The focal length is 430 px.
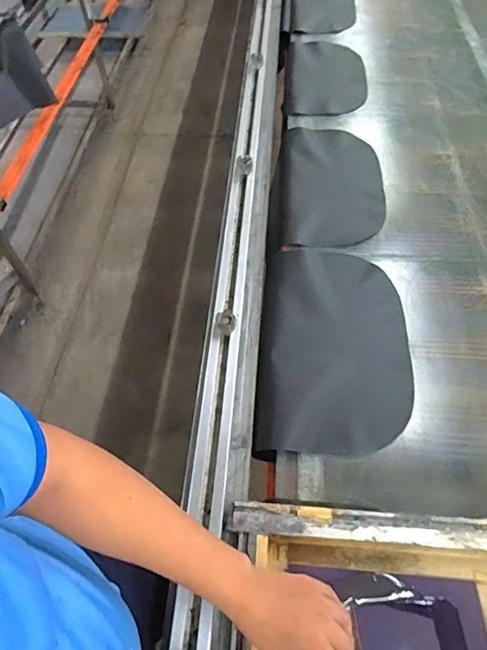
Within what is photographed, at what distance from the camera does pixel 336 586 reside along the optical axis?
0.559 m

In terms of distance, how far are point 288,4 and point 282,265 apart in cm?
115.5

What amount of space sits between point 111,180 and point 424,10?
4.824ft

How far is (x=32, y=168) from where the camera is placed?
2.008 m

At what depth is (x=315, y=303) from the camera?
0.822 m

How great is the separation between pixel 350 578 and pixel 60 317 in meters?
1.533

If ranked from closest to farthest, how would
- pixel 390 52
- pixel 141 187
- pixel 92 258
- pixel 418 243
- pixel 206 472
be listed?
pixel 206 472 → pixel 418 243 → pixel 390 52 → pixel 92 258 → pixel 141 187

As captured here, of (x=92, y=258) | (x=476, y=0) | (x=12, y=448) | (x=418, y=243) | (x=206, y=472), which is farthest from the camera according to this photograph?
(x=92, y=258)

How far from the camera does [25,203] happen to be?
1939 mm

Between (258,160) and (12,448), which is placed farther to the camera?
(258,160)

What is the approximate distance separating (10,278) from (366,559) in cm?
153.8

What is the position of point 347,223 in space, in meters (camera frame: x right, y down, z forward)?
(0.225, -0.218, 0.919)

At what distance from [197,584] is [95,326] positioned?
1.492 m

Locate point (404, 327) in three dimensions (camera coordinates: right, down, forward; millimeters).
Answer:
(297, 5, 786)

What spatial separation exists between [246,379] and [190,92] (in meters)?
2.185

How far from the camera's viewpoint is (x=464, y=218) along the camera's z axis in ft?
2.999

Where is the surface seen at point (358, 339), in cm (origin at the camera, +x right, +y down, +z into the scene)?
(20.9, 2.7, 77.6)

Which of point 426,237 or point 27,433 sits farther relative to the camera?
point 426,237

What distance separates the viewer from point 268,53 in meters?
1.280

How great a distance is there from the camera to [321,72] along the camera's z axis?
4.058 feet

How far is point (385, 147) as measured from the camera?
104.8 centimetres

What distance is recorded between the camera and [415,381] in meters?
0.722
